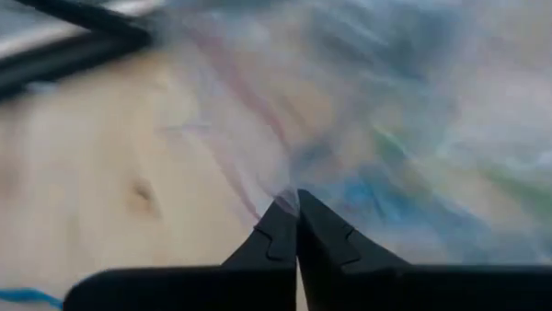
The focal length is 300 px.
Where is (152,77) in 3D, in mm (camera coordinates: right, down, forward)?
(-130, -82, 310)

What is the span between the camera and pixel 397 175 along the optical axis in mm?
197

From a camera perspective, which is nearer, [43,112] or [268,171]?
[268,171]

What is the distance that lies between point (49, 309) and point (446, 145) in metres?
0.27

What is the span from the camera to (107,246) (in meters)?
0.18

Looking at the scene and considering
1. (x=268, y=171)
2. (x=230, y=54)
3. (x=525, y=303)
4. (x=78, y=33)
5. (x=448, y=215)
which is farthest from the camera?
(x=78, y=33)

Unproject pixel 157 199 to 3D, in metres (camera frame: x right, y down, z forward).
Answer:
(-0.082, 0.030, 0.204)

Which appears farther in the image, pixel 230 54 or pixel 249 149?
pixel 230 54

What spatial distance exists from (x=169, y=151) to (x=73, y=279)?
0.10m

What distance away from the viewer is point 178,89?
0.29m

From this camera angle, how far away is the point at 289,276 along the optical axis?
0.04 metres

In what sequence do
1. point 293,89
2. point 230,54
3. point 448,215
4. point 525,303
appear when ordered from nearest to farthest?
1. point 525,303
2. point 448,215
3. point 293,89
4. point 230,54

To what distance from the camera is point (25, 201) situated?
214 mm

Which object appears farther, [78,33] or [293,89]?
[78,33]

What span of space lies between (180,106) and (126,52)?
134mm

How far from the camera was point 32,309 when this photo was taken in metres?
0.16

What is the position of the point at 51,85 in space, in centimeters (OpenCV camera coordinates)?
(-25.0, -7.8, 32.2)

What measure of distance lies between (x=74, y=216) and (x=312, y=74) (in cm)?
22.5

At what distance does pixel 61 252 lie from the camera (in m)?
0.18

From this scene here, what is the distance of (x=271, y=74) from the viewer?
287 mm

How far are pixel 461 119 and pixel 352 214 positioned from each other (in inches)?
4.73

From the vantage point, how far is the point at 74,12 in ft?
1.02
